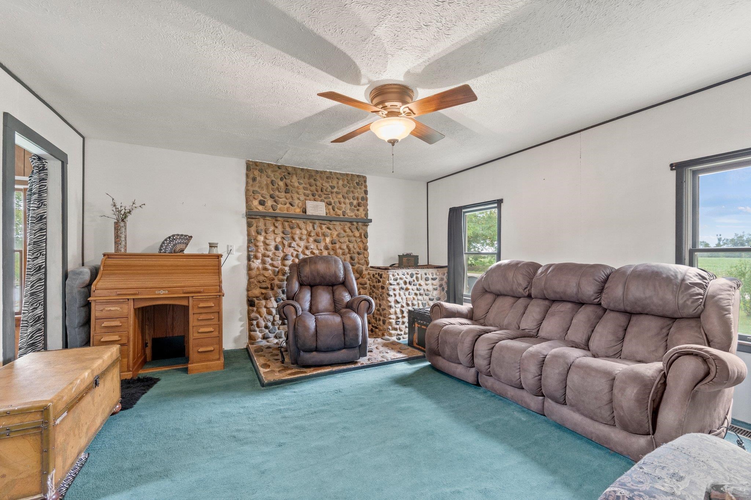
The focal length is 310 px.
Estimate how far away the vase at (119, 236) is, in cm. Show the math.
Opposite edges: (120, 221), (120, 252)
True size: about 31.9 cm
Size in pixels = 252 - 221 = 31 px
Depth = focal length * true size / size in pixels = 310 * 31.9 / 31 = 319.0 cm
